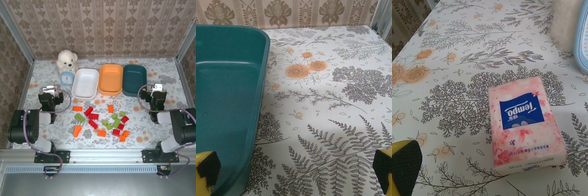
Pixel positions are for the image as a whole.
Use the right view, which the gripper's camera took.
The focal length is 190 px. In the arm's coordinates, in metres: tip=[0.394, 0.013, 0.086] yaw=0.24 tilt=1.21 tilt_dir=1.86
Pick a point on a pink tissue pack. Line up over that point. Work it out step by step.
Pink tissue pack: at (523, 125)
Spot straight below the gripper: (523, 186)
Error right in the picture: about 0.004 m
Error up in the picture: about 0.035 m
Picture right, in the arm's axes = (cos(yaw), sin(yaw)) = (cos(0.24), sin(0.24)) = (0.971, 0.238)
Picture up, in the arm's axes = (-sin(yaw), cos(yaw)) = (-0.238, 0.971)
Move = error right * picture right + error up * picture up = 0.004 * (0.971, 0.238) + 0.035 * (-0.238, 0.971) = (-0.004, 0.035) m
Target = tip + move = (0.394, 0.013) + (-0.004, 0.035) = (0.390, 0.048) m
Length of the move = sqrt((-0.004)^2 + 0.035^2) = 0.035 m
Already lined up (within 0.02 m)? 0.035 >= 0.02, so no
